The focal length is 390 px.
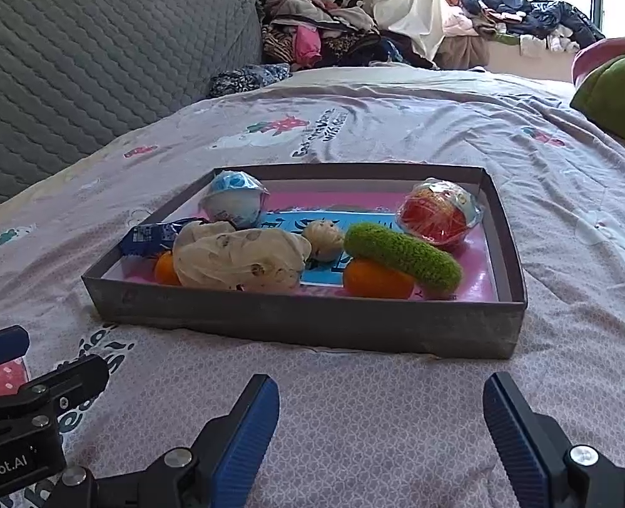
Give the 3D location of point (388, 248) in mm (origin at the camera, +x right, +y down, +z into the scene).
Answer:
(39, -3, 197)

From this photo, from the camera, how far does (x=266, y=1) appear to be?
1743mm

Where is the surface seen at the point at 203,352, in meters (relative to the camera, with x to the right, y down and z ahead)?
(-0.066, 0.056, 0.216)

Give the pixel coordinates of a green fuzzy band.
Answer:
(410, 256)

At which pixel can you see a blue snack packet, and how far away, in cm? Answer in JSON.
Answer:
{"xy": [153, 240], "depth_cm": 28.8}

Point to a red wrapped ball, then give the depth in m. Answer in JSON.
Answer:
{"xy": [441, 217], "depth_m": 0.246}

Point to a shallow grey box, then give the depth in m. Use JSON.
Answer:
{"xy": [313, 321], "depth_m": 0.205}

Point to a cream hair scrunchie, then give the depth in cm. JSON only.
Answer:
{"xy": [241, 259], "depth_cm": 20.7}

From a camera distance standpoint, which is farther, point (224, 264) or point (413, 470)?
point (224, 264)

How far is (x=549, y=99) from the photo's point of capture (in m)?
0.729

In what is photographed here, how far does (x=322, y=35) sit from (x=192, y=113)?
1.255 m

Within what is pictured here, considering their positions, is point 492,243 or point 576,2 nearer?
point 492,243

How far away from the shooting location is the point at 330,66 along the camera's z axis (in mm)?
1777

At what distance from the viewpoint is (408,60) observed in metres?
2.054

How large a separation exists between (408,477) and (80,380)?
148 mm

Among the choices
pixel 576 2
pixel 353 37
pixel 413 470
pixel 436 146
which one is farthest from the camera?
pixel 576 2

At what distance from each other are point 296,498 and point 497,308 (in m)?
0.128

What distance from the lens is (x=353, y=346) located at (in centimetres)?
20.5

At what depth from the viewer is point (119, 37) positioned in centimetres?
89.5

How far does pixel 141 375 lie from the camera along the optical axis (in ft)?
0.676

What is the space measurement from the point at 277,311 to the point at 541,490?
0.165 m

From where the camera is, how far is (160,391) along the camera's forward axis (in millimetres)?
190
